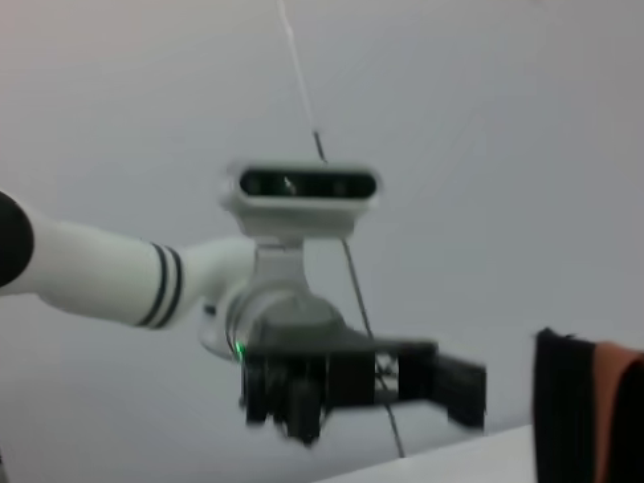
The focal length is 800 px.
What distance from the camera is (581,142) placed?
828 millimetres

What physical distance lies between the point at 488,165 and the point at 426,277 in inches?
5.18

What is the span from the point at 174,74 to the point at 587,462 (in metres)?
0.60

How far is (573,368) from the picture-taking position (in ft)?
1.08

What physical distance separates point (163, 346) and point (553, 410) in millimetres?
550

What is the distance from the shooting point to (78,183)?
0.81 meters

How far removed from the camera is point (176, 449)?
836 mm

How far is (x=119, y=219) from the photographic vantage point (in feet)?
2.69

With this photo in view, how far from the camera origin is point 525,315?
2.754 feet

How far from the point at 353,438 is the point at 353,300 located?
0.482 feet

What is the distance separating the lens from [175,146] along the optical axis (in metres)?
0.81

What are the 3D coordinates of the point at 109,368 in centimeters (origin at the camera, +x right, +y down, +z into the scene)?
(-22.0, 13.1, 82.8)

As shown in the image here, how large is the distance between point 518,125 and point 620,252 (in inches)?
6.71

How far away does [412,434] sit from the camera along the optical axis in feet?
2.77

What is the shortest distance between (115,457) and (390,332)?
0.32 m

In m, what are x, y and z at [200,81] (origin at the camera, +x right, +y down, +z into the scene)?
(-0.121, -0.159, 0.809)

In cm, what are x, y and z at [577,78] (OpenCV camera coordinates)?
(25.7, -16.4, 82.2)

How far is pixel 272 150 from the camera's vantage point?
81.7cm
